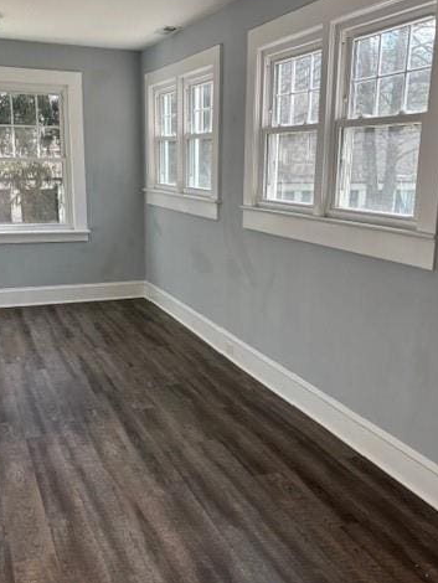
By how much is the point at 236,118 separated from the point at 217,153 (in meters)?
0.35

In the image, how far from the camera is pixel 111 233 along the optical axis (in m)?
6.12

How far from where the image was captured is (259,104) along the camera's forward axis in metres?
3.74

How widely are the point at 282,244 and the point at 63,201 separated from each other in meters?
3.12

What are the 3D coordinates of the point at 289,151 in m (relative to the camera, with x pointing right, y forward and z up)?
(0.43, 3.59, 0.86)

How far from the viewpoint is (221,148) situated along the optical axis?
4.26m

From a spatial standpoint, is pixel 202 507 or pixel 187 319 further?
pixel 187 319

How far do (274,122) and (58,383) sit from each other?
7.26 feet

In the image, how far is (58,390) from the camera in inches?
147

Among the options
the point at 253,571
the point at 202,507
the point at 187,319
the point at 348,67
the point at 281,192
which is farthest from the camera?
the point at 187,319

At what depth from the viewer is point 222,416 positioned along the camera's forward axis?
3.41 m

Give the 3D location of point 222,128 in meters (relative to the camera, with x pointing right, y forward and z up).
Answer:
(0.03, 4.22, 1.18)

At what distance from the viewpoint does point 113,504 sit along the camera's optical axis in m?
2.50

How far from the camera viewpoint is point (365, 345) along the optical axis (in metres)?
2.94

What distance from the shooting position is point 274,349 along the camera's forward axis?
379 centimetres

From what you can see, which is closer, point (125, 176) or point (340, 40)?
point (340, 40)

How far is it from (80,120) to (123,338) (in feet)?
7.65

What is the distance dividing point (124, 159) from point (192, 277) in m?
1.75

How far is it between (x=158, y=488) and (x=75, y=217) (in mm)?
3889

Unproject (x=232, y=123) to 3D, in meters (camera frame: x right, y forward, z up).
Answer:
(0.09, 4.09, 1.18)

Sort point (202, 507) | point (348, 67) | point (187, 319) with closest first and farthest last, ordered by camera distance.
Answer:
point (202, 507), point (348, 67), point (187, 319)

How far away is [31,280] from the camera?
19.3 feet

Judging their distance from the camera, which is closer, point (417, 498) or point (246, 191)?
point (417, 498)
